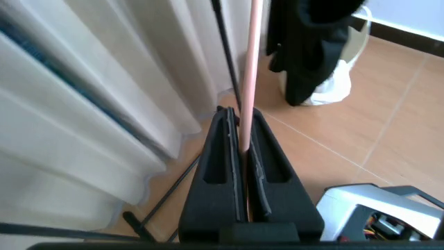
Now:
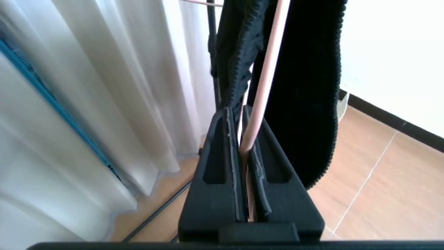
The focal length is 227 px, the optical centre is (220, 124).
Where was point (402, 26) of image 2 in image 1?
out of view
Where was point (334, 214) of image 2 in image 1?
[360, 150]
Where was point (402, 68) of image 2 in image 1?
out of view
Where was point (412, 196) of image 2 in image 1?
out of view
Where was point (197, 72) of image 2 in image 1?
[201, 25]
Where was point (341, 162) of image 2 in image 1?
[365, 98]
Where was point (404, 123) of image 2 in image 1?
[437, 43]
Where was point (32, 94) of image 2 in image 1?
[44, 72]
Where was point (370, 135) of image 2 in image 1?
[397, 64]
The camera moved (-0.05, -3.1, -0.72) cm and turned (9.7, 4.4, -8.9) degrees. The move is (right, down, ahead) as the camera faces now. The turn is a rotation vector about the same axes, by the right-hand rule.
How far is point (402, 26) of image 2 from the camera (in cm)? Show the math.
In image 1: out of view, so can't triangulate
Estimated depth ≈ 102.0 cm
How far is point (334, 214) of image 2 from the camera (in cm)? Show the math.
In image 1: (360, 150)
Lens distortion: small
Corrected for the turn = (360, 150) rotated by (-9.7, -4.4, 8.9) degrees = (334, 208)
Parallax in y = 208 − 214 = -6 px, too small to triangulate
Estimated depth ≈ 108.1 cm
